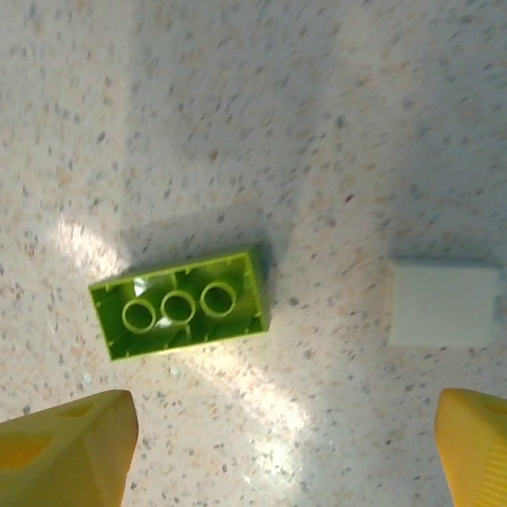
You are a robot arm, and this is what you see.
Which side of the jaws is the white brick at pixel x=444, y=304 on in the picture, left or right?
Right.
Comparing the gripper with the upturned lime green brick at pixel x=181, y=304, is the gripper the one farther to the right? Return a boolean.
True
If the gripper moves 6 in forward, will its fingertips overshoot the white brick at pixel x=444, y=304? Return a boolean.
True
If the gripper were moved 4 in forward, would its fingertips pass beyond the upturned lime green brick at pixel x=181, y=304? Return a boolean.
True
